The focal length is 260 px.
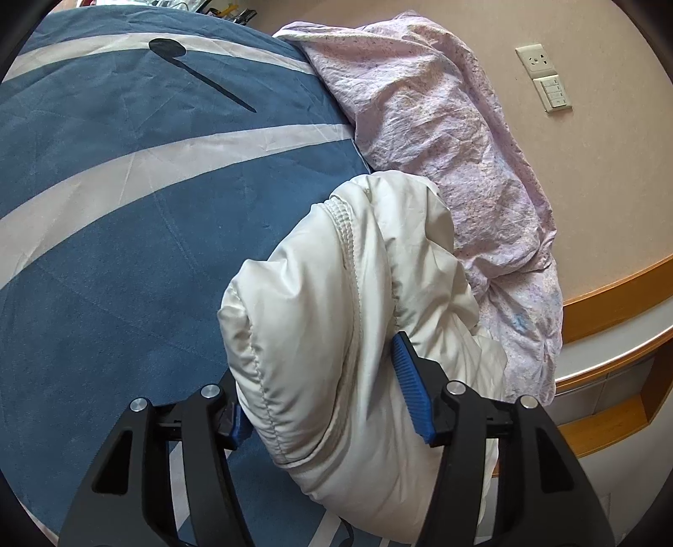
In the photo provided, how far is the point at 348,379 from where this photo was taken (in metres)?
0.099

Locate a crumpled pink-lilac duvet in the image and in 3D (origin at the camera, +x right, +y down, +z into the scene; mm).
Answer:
(454,160), at (197, -185, 366)

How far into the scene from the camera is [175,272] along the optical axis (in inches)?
4.37

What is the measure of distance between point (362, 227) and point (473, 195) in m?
0.354

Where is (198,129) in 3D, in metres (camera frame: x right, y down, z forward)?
(-0.093, -0.097, 0.138)

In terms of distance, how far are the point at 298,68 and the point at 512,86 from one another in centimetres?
47.8

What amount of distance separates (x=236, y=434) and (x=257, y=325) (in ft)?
0.117

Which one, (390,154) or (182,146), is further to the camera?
(390,154)

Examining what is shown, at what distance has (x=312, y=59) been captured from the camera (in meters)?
0.312

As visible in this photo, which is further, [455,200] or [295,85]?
[455,200]

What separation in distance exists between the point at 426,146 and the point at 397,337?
1.131 ft

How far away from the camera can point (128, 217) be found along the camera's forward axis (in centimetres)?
9.3

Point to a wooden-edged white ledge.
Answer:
(614, 337)

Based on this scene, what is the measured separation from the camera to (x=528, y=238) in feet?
1.357

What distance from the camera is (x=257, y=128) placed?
0.625 feet

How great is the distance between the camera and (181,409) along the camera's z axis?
6.9cm

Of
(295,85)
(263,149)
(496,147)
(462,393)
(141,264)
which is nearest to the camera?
(462,393)

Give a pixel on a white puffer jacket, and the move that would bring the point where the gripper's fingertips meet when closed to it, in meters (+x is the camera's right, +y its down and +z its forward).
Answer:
(337, 320), offset (0.001, -0.018, -0.038)

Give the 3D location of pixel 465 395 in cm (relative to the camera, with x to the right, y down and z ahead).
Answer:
(4.3, 4.1, 7.1)

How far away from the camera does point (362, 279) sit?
0.112 metres
